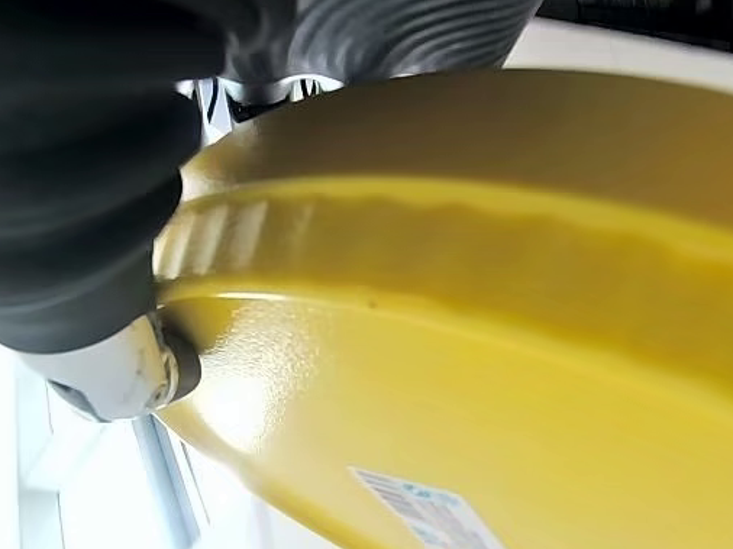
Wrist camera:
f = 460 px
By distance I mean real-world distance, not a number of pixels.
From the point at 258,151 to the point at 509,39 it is 6.7 cm.
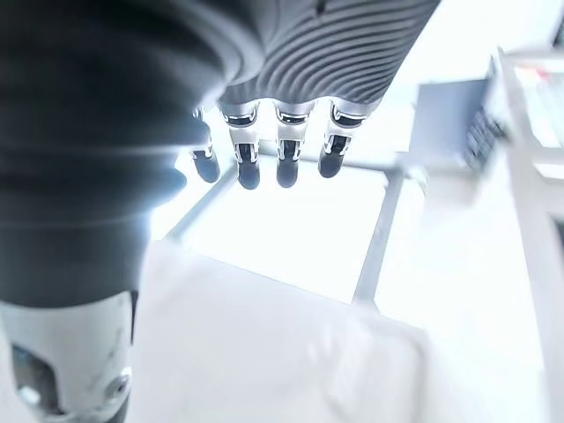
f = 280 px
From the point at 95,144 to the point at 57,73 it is 1.0 cm.
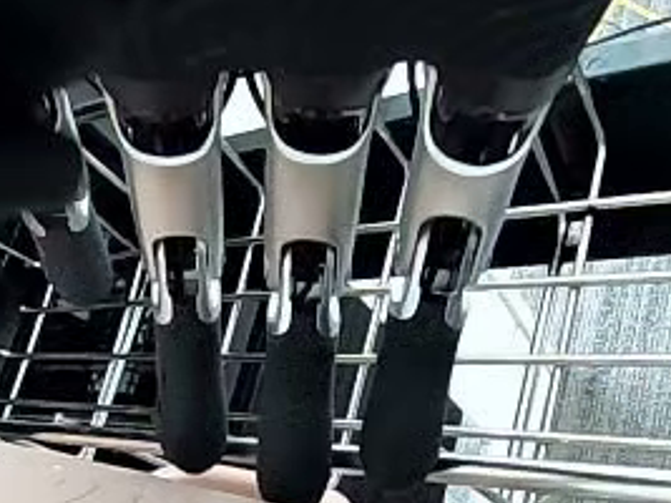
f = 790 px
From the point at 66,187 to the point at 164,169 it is 5.4 cm.
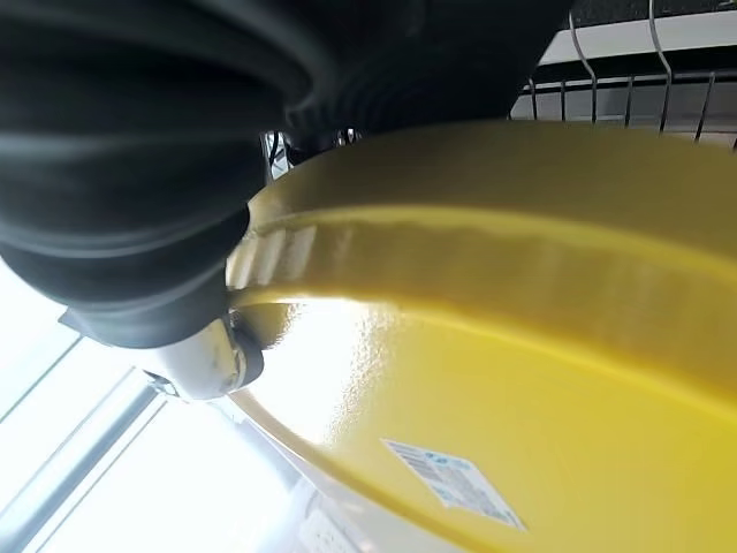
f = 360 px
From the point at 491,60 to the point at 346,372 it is 13.8 cm.
